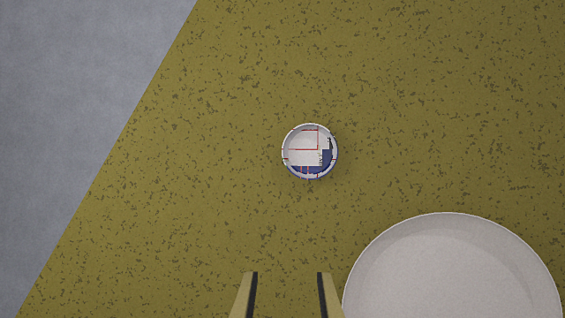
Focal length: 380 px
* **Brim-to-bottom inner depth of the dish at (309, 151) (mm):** 9 mm
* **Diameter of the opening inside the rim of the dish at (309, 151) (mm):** 60 mm
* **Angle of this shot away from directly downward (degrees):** 7 degrees
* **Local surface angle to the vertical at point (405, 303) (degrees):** 90 degrees
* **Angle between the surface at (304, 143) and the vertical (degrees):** 90 degrees
